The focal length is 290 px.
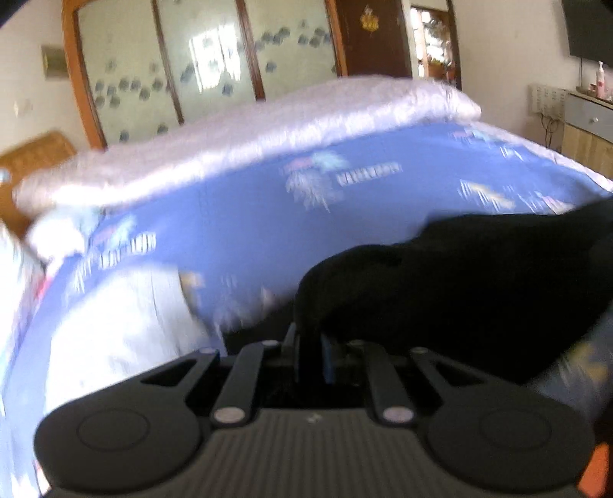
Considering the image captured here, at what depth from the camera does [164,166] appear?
0.81m

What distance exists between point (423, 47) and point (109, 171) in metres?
3.15

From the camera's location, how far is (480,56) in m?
1.41

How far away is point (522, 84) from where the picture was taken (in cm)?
120.5

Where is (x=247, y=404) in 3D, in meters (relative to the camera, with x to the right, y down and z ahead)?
(-0.017, 0.034, 0.063)

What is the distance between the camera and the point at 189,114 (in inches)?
72.59

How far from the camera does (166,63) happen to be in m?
1.51

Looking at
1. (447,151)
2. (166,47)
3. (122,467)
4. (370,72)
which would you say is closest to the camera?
(122,467)

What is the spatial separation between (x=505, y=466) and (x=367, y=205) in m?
0.51

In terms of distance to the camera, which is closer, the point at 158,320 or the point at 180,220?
the point at 158,320

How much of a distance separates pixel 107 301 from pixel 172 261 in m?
0.17

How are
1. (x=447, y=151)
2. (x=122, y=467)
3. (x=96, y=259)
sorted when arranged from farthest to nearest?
(x=447, y=151), (x=96, y=259), (x=122, y=467)

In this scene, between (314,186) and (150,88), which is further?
(150,88)

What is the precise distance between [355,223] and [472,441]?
439mm

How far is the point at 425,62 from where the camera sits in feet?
7.52

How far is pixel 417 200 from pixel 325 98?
84.3 cm

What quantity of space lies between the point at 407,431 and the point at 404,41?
120.43 inches

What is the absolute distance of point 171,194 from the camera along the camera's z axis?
770mm

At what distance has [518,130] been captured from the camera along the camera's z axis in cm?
145.6

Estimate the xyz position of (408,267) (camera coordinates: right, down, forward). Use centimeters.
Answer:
(5.9, 0.0, 17.3)

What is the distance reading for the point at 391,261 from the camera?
0.578 feet

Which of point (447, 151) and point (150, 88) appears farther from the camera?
point (150, 88)

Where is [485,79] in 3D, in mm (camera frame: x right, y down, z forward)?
(1295, -1443, 1502)
